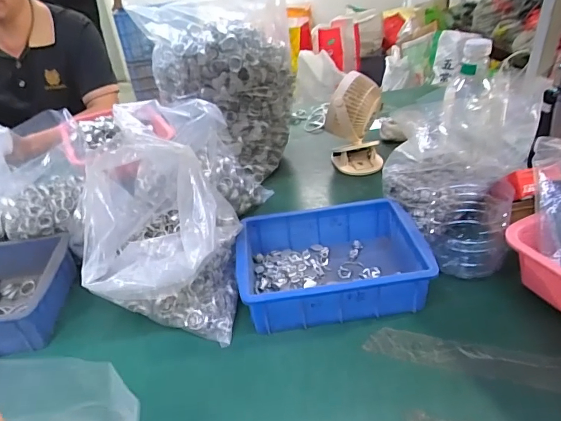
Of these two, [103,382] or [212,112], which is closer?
[103,382]

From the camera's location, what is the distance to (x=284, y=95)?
83.7 cm

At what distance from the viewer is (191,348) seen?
1.682 ft

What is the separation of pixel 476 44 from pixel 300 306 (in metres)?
0.49

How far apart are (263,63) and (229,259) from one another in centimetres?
40.7

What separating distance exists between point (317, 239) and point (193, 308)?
0.22 metres

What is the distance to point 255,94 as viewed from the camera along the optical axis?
2.622 ft

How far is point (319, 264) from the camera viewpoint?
60.8 cm

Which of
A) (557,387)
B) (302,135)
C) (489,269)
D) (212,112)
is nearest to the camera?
(557,387)

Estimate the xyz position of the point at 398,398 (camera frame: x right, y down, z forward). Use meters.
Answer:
(0.126, 0.201, 0.435)

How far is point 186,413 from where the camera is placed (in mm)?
438

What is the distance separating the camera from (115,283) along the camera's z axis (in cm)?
46.4

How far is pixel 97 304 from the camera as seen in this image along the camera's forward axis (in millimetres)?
594

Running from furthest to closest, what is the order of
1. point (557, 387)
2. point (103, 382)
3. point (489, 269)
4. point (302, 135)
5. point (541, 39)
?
point (302, 135)
point (541, 39)
point (489, 269)
point (557, 387)
point (103, 382)

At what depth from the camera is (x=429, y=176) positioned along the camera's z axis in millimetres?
634

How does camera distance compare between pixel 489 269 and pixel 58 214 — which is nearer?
pixel 489 269

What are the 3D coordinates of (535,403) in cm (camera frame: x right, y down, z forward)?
(26.6, 20.2, 42.5)

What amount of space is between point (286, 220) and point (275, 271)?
7.6cm

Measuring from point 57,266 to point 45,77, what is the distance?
0.76 meters

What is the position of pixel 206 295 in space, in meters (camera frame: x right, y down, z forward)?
(-0.097, 0.111, 0.539)

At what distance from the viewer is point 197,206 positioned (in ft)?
1.59

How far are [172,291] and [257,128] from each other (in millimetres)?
405

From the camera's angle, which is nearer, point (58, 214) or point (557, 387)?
point (557, 387)
